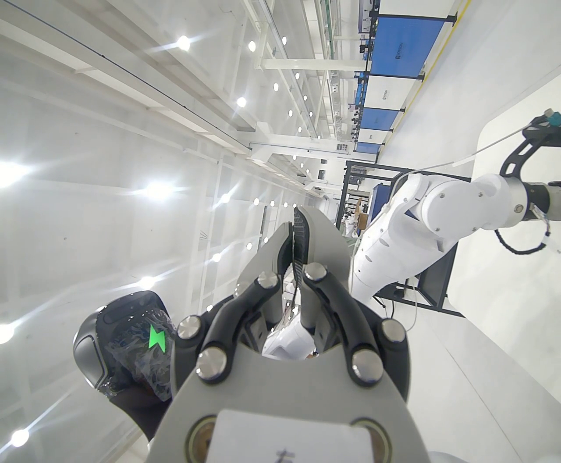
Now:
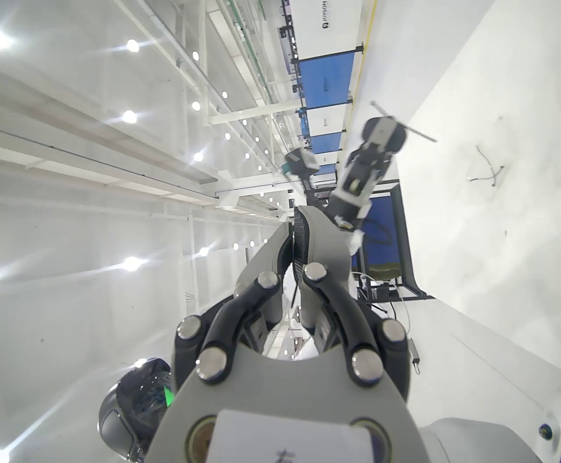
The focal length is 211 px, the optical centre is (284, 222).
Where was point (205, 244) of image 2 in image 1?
[228, 191]
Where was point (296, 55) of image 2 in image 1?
[376, 9]
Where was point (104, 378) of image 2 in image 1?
[112, 287]
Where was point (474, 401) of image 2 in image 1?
[447, 418]
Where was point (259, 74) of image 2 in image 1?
[326, 25]
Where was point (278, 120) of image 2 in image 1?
[332, 82]
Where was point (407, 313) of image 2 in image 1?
[407, 313]
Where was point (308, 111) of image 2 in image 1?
[371, 77]
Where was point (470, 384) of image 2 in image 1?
[449, 401]
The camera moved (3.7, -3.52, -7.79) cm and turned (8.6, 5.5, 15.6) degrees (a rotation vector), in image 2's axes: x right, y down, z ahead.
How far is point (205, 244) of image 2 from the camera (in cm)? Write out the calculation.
In image 1: (228, 191)
Lens distortion: small
Without the rotation = (228, 191) rotated by (-8.6, -5.5, -15.6) degrees = (204, 241)
Disparity in y = 241 − 244 = -3 px, too small to triangulate
Depth by eye ≈ 493.5 cm
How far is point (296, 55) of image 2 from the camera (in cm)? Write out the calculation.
In image 1: (376, 9)
Lens distortion: too large to triangulate
Depth by eye ≈ 344.4 cm
